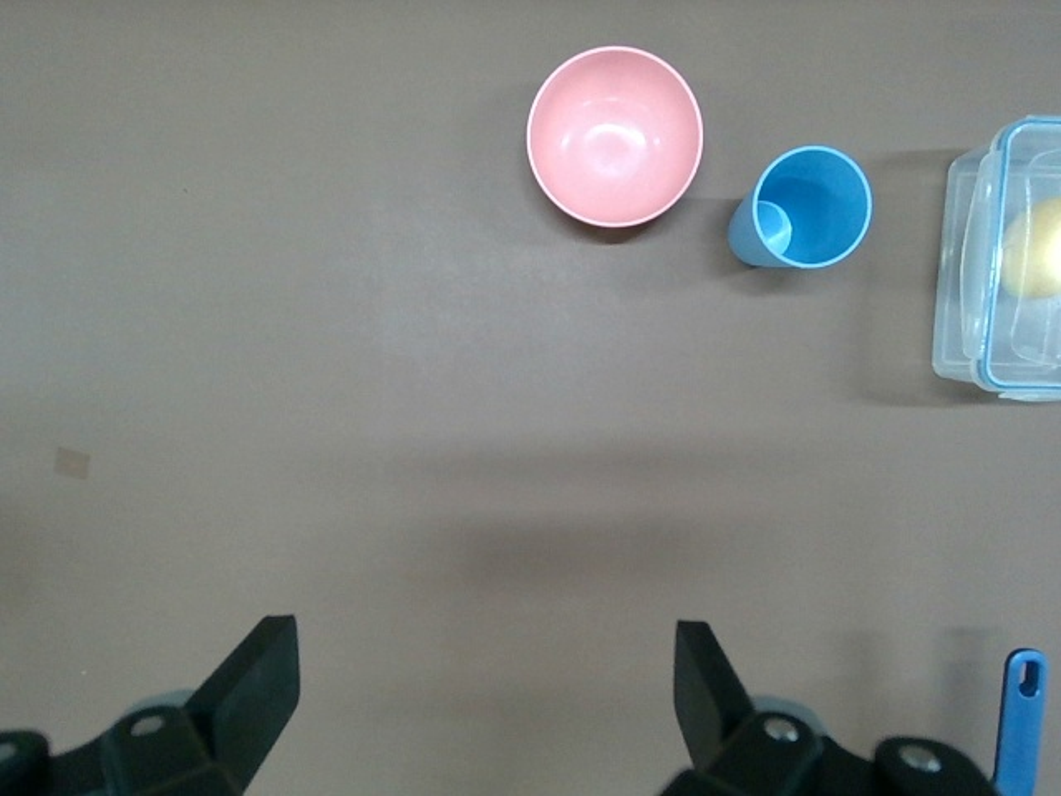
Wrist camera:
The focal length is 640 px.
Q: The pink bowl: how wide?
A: That'd be about 134 millimetres.
